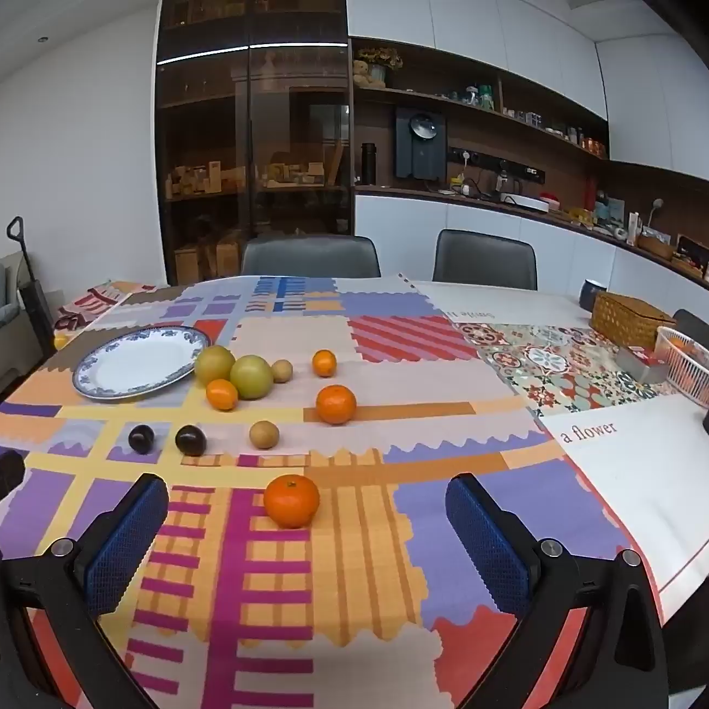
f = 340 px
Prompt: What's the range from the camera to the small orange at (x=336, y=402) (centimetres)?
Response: 32.4

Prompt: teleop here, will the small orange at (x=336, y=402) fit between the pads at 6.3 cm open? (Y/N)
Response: Y

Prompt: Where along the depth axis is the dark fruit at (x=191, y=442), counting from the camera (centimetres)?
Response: 29.0

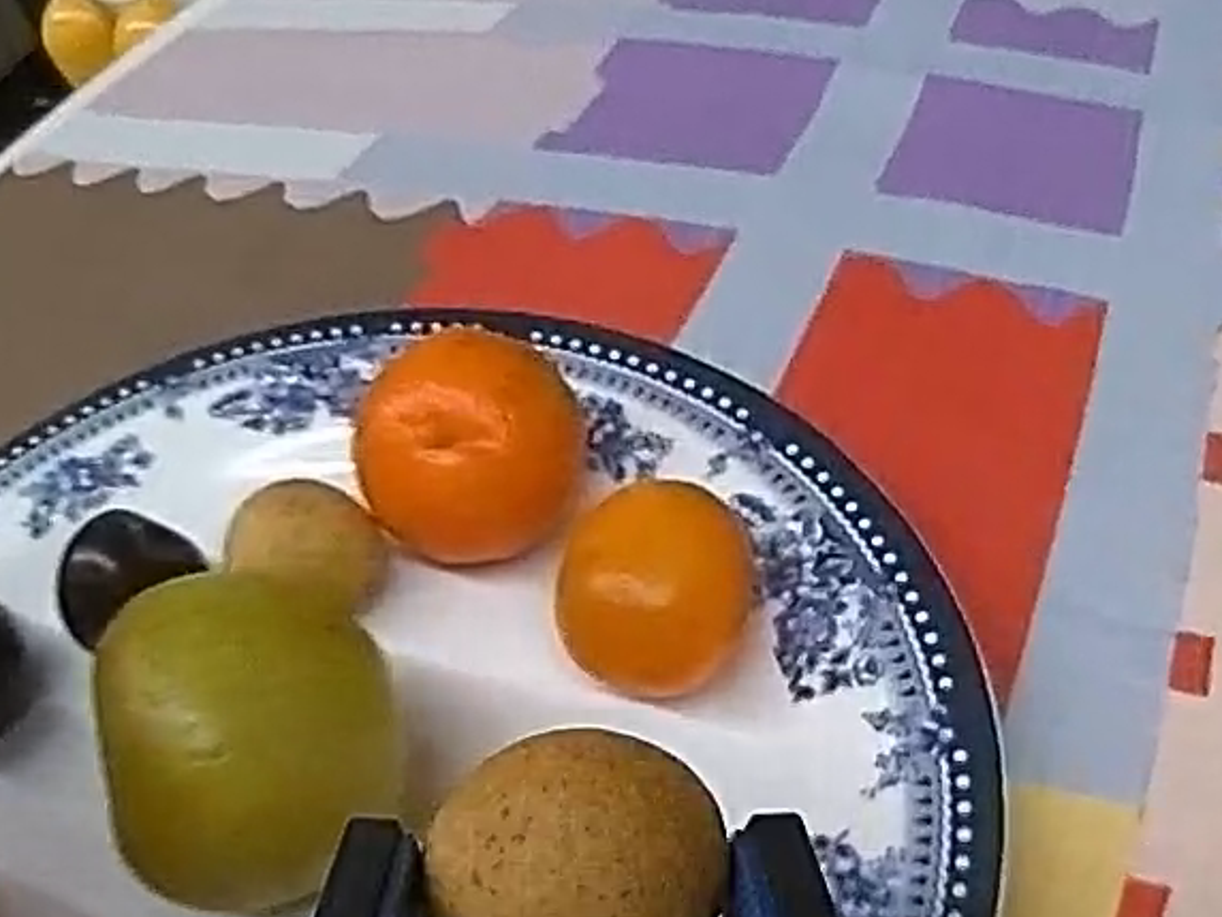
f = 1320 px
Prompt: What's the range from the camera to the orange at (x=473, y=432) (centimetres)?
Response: 21.4

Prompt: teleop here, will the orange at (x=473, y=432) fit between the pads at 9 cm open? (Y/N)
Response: Y

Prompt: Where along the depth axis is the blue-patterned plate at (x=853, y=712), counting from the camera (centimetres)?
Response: 19.2

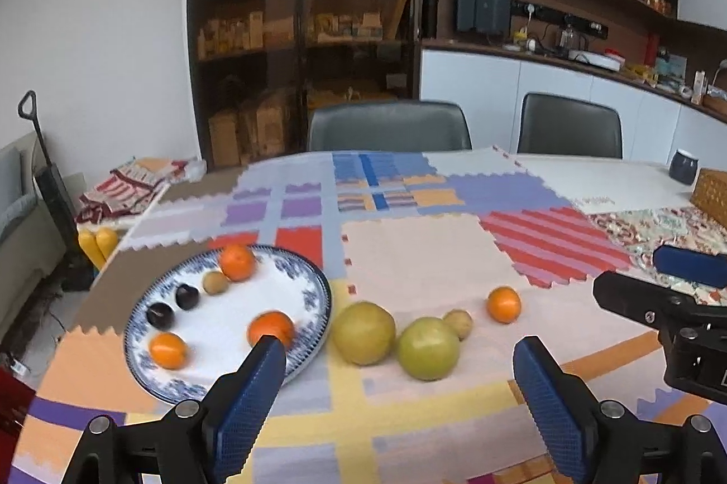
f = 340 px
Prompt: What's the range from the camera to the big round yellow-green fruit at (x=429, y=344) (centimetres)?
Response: 24.1

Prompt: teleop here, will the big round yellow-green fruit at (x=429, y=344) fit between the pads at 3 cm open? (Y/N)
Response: N

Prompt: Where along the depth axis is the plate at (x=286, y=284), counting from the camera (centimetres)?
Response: 34.0

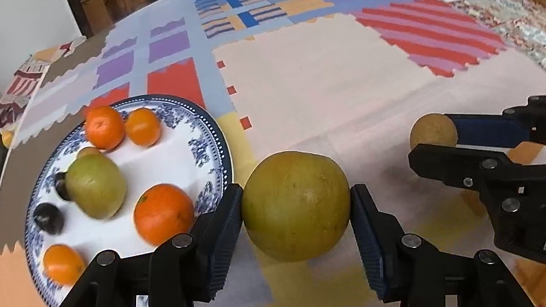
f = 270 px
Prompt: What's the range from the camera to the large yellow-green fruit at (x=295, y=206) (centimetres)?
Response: 9.9

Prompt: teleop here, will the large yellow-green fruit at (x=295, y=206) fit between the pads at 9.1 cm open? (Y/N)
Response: Y

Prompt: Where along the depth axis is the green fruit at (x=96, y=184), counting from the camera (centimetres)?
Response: 14.0

